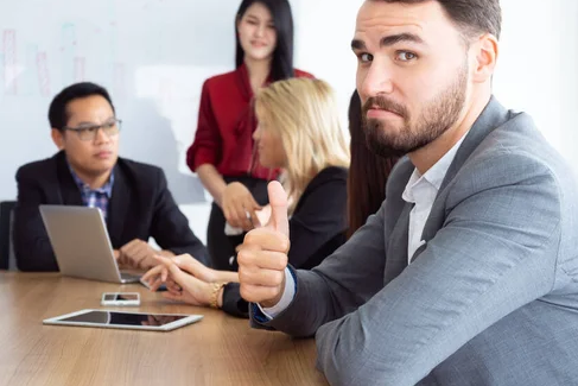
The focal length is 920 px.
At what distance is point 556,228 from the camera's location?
1.33 meters

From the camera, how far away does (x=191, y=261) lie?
2236 millimetres

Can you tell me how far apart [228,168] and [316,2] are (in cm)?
112

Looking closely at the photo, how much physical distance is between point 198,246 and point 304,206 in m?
0.57

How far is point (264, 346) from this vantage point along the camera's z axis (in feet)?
5.40

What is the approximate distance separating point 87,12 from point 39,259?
6.42ft

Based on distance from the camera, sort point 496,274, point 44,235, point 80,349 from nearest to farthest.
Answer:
point 496,274
point 80,349
point 44,235

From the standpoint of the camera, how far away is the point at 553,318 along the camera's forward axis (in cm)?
139

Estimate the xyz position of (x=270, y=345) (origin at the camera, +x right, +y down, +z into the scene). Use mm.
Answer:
(-34, 274, 1661)

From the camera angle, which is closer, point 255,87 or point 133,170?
point 133,170

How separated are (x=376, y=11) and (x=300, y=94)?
4.99 feet

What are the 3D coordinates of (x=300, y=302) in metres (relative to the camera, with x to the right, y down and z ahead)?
(0.02, 0.20, 1.71)

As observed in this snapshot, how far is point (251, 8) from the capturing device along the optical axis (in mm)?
4332

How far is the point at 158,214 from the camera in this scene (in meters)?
3.42

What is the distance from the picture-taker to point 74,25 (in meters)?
4.55

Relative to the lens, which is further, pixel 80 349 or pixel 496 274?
pixel 80 349

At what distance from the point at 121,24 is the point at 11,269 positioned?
5.89 ft

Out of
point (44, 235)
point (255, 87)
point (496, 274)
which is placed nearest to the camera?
point (496, 274)

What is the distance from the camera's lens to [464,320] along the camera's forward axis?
4.15 feet

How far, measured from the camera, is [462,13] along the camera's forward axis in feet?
5.14

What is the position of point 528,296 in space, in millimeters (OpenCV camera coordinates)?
(345, 148, 1327)

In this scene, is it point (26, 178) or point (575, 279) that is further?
point (26, 178)

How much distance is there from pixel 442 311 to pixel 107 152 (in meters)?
2.36
